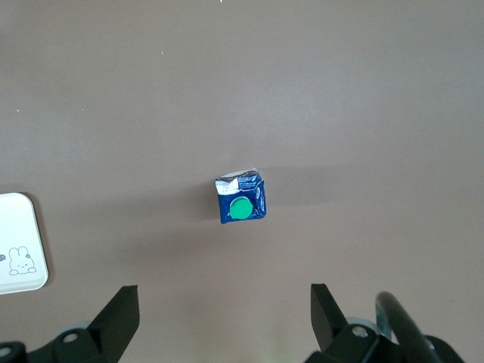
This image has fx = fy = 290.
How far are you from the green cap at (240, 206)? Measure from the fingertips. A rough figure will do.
Around 10 in to the green cap at (240, 206).

